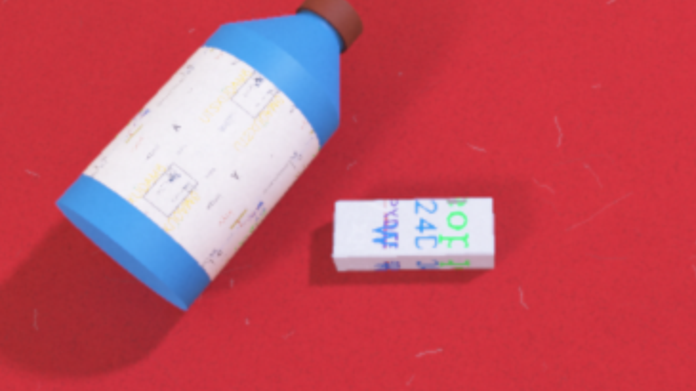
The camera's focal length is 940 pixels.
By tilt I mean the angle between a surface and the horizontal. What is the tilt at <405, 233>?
0°
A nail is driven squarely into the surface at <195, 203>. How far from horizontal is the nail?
48°
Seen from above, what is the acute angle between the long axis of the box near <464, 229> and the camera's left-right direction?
2°
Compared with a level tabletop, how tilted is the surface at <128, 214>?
15°
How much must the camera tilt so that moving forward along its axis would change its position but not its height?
63°
